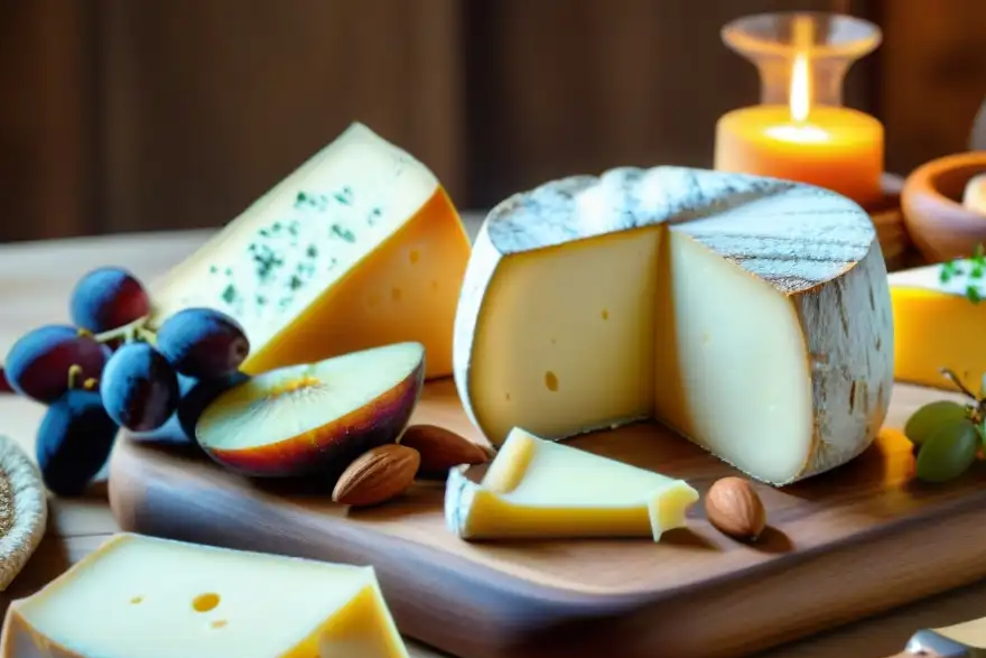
- the blue cheese wedge at (334, 259) camera depth: 79cm.
- the pale yellow cheese slice at (563, 494)–the red grape at (74, 441) distance: 15cm.
- the white bloomy rind cheese at (681, 316) camera distance: 76cm.
- further back: the red grape at (74, 441) or the glass candle holder at (803, 104): The glass candle holder.
- depth reading for the pale yellow cheese slice at (563, 494): 68cm.
- point (176, 420) observed depth: 75cm.
- camera-to-point (145, 25) distance: 108cm.
